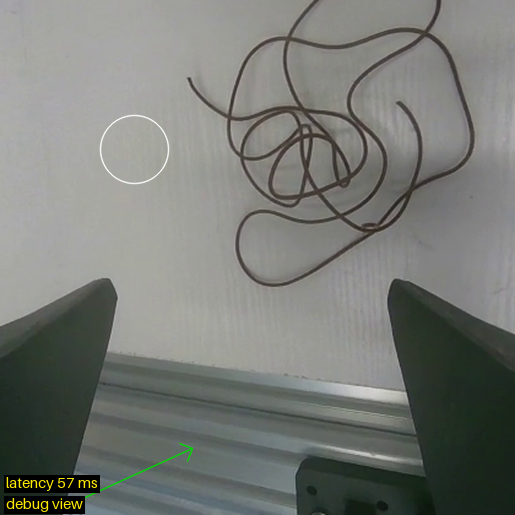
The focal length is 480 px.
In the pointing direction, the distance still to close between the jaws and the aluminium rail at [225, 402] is 1.0 inches.
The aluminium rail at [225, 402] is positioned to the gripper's left.
